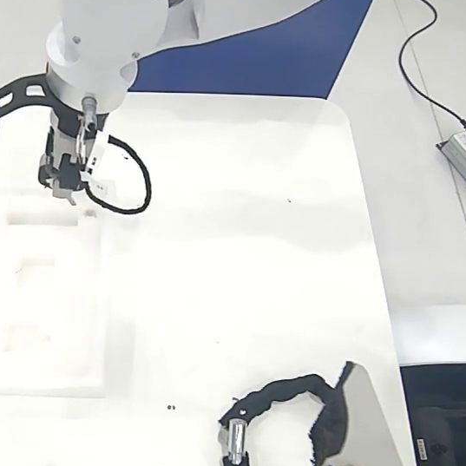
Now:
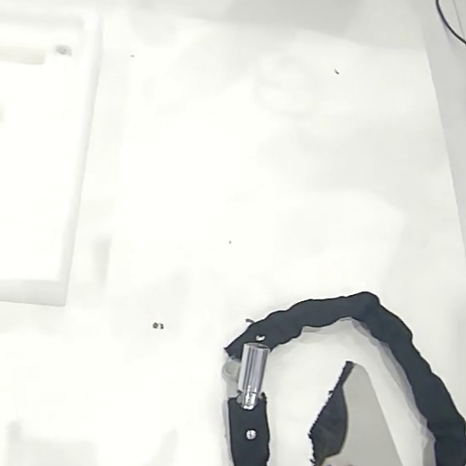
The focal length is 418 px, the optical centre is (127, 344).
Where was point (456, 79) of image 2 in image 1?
[422, 133]
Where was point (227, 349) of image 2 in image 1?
[220, 421]
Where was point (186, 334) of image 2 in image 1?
[192, 413]
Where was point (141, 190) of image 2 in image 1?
[151, 308]
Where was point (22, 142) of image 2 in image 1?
[68, 285]
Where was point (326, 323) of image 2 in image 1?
[289, 397]
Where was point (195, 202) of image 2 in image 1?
[191, 314]
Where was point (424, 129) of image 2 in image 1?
[359, 239]
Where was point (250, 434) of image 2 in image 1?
out of view
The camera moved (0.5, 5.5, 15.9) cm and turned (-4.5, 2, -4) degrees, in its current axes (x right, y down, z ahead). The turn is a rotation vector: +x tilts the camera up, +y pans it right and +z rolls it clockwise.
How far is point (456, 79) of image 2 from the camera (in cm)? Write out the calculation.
In image 1: (422, 133)
Lens distortion: too large to triangulate
Depth by eye ≈ 127.2 cm
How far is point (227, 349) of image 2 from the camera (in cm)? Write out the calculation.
In image 1: (220, 421)
Lens distortion: small
With the camera's turn undone = (220, 421) rotated by (4.5, -2, 4) degrees = (199, 393)
Disparity in y = 393 − 349 = 44 px
Pixels from centre = 393 − 344 = 49 px
Depth = (focal length × move down − pixels from centre × move ahead) ÷ disparity = (418 × 5.5 − 49 × 15.9) ÷ 44 = (2299 − 779.1) ÷ 44 = 1519.9 ÷ 44 = 34.5 cm
